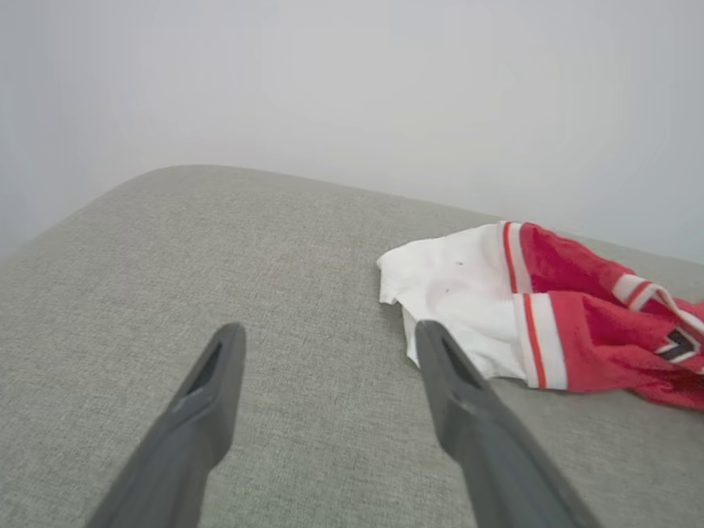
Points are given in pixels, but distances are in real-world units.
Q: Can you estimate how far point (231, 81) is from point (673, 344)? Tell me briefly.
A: 21.2 inches
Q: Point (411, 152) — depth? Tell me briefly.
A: Looks like 22.3 inches.
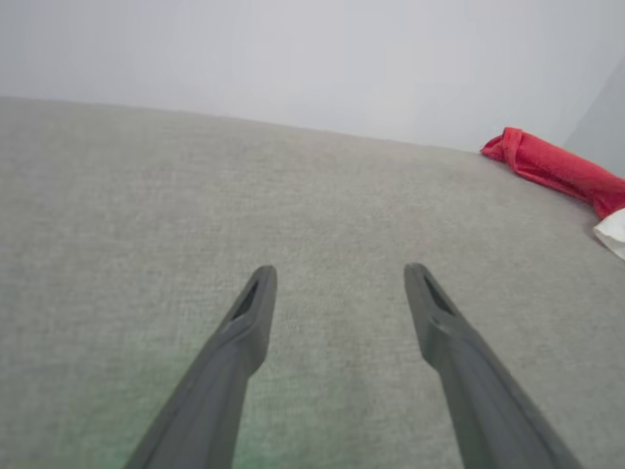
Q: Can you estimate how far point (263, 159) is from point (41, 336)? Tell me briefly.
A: 6.5 inches
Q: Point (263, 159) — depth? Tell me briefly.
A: Looks like 9.7 inches.
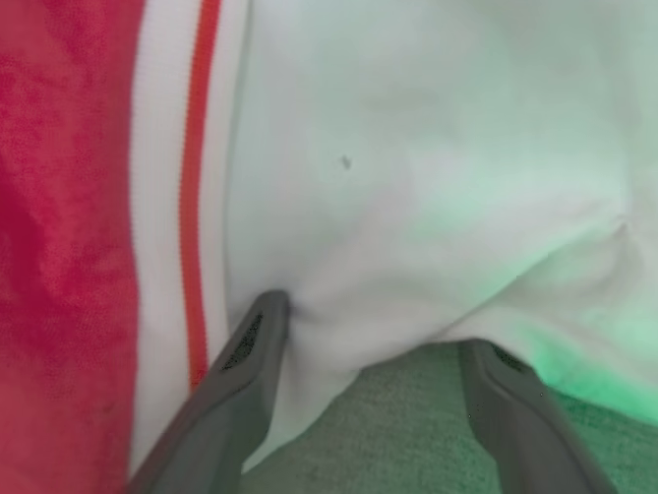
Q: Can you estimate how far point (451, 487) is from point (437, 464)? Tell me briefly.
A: 0.2 inches
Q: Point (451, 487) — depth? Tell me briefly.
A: Looks like 3.7 inches.
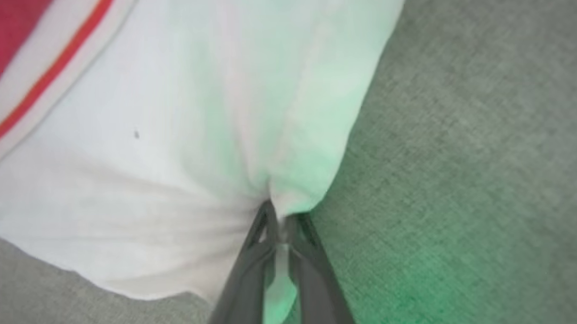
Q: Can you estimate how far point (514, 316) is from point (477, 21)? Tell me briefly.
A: 3.5 inches
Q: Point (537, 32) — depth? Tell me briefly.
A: Looks like 2.7 inches.
